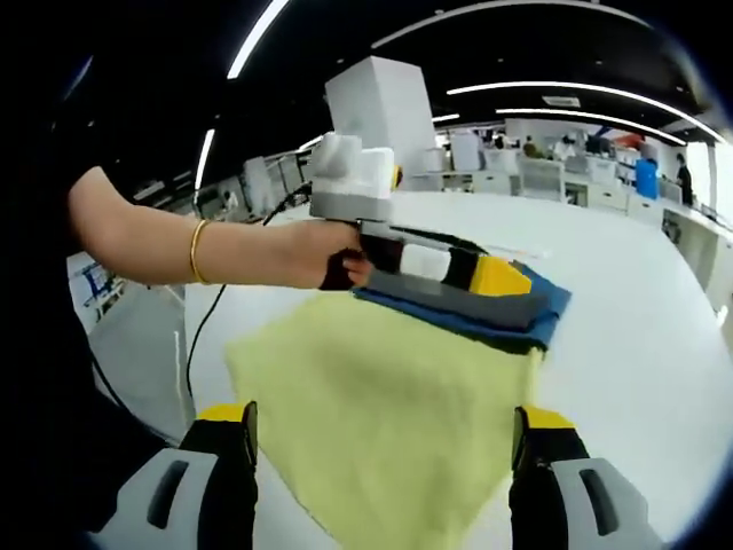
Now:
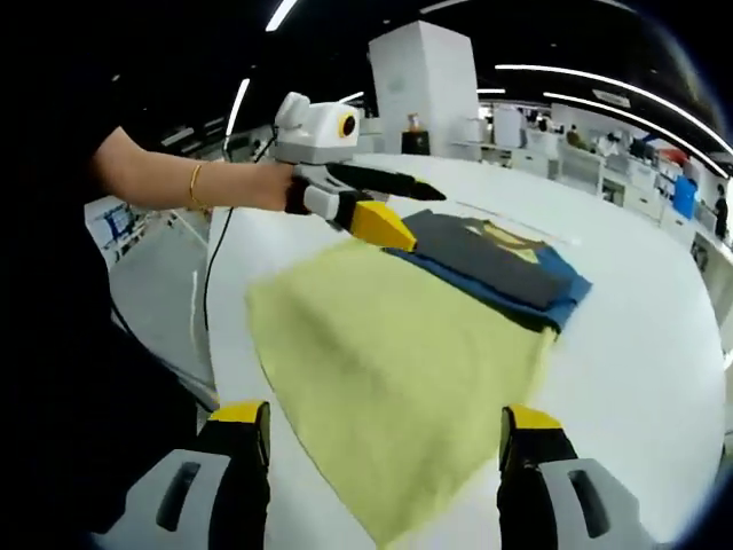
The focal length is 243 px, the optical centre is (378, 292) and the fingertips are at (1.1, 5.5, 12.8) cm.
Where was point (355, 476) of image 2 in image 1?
[358, 523]
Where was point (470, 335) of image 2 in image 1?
[454, 367]
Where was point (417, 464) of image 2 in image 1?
[421, 503]
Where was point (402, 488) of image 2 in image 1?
[407, 529]
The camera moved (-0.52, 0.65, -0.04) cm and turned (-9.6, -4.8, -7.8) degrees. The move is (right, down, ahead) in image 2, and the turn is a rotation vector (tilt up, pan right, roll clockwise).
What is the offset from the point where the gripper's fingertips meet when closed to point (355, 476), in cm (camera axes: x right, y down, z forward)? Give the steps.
Same point in image 1: (358, 523)
Lens distortion: too large to triangulate
Estimated depth ≈ 13.7 cm
Right of the camera ≈ -1.6 cm
Down from the camera ≈ 13.1 cm
From the fingertips = (right, down, depth) − fingertips = (-1.6, 13.1, 13.7) − (1.1, 5.5, 12.8) = (-2.7, 7.6, 0.9) cm
Between the fingers? no
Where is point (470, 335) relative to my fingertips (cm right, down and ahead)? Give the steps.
Same point in image 1: (454, 367)
Lens distortion: small
Without the rotation = (454, 367) rotated by (9.6, 4.8, 7.8) degrees = (465, 336)
Parallax in x = 465 − 470 = -5 px, too small to triangulate
Estimated depth ≈ 21.3 cm
Right of the camera ≈ 8.6 cm
Down from the camera ≈ 3.9 cm
From the fingertips = (right, down, depth) − fingertips = (8.6, 3.9, 21.3) − (1.1, 5.5, 12.8) = (7.5, -1.6, 8.5) cm
Between the fingers? no
